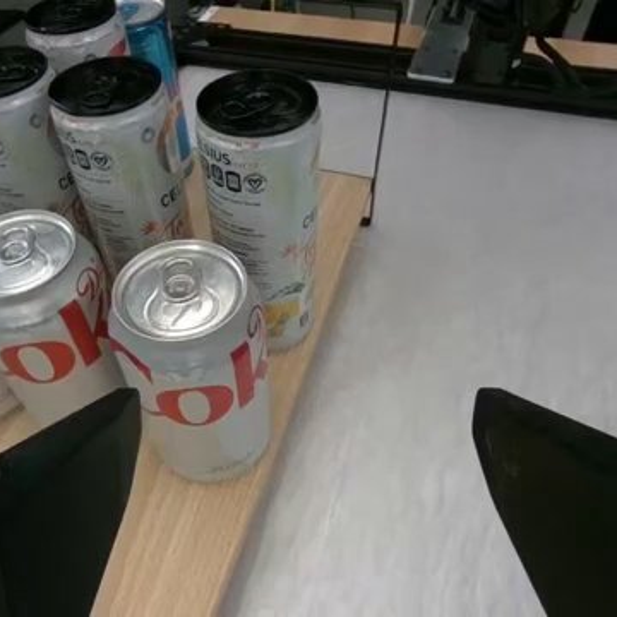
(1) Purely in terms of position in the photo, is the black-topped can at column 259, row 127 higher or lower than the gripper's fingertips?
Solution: higher
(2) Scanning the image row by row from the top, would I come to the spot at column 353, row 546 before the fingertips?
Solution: no
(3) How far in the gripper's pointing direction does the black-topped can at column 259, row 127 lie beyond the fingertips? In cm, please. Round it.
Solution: 15 cm
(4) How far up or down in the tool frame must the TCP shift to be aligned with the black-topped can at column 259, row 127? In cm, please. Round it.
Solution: up: 5 cm
